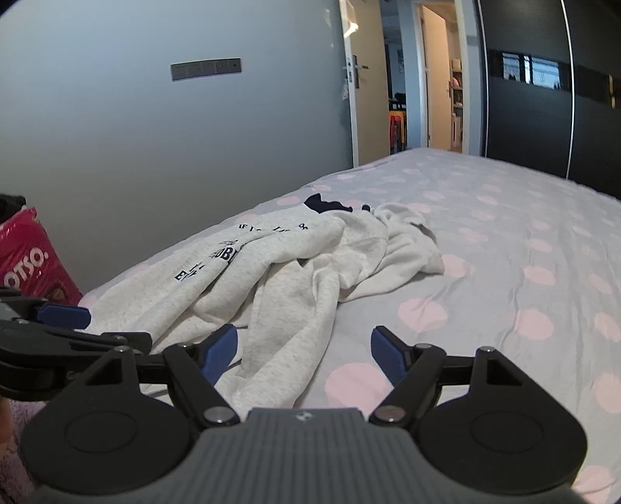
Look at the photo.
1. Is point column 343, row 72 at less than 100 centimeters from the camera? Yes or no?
No
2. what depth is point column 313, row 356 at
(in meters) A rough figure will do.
0.35 meters
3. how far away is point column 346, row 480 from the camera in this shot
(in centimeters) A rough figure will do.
4 centimeters
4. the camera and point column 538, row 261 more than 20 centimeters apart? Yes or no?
Yes
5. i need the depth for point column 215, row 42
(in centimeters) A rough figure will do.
119 centimeters
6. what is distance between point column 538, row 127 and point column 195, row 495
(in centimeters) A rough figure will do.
259 centimeters
